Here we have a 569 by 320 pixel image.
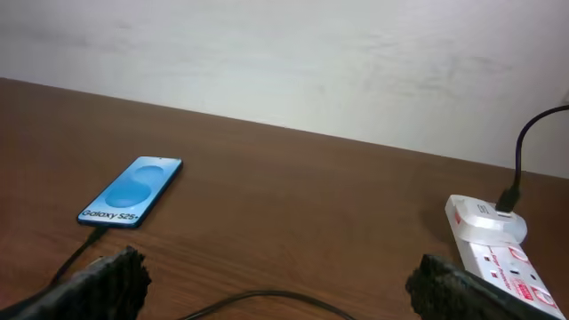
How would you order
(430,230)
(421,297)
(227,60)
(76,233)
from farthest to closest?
(227,60)
(430,230)
(76,233)
(421,297)

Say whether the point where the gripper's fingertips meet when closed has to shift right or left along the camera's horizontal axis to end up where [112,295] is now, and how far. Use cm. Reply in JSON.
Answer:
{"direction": "left", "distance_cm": 4.6}

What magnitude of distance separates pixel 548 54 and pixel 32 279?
2.457 feet

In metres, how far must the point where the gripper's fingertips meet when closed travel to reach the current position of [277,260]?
0.24

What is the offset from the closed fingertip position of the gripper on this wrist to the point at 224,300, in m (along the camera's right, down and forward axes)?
(-0.054, 0.099, 0.176)

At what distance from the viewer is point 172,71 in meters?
0.65

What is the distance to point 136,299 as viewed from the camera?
0.09 meters

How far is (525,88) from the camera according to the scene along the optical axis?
0.49m

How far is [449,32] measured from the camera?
482 millimetres

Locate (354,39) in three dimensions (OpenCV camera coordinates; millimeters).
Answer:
(132, -218, 524)

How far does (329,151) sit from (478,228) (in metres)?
0.28

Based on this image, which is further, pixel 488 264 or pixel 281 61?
pixel 281 61

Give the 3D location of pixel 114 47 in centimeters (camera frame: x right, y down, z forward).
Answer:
(-38.6, -25.7, 65.9)

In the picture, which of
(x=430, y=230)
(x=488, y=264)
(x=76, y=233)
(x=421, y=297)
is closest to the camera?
(x=421, y=297)

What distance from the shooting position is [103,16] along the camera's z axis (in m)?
0.63

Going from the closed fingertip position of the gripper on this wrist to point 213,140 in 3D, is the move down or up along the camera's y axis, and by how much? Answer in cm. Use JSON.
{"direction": "up", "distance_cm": 7.2}

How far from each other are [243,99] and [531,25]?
51.8 centimetres

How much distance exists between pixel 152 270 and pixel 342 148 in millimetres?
400

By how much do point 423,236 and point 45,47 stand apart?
915 mm

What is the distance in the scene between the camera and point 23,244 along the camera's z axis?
0.31 metres

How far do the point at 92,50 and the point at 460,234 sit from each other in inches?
32.22

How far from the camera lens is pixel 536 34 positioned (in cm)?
45.3

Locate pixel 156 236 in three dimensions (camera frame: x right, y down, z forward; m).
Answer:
(-0.146, 0.090, 0.333)

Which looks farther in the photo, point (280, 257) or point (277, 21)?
point (277, 21)

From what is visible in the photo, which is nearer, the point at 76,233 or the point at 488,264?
the point at 488,264

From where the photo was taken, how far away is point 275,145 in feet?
1.85

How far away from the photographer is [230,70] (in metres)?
0.61
